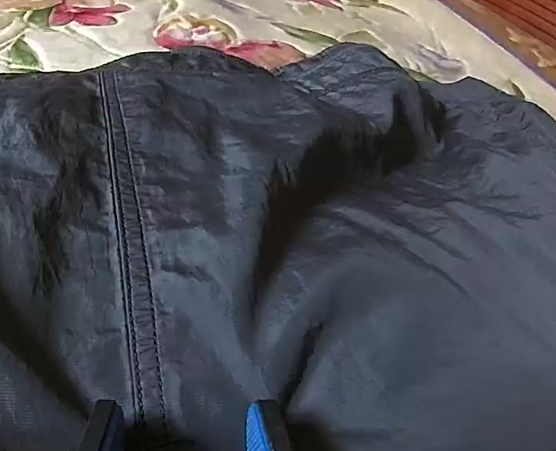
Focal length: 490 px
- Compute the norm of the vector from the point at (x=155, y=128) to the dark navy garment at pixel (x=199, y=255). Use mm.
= 81
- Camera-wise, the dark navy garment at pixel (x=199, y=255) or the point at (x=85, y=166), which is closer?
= dark navy garment at pixel (x=199, y=255)
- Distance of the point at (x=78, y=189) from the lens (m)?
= 0.167
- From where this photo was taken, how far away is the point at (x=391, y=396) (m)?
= 0.126
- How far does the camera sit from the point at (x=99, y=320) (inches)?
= 5.1
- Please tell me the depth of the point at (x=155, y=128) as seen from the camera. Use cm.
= 20.8
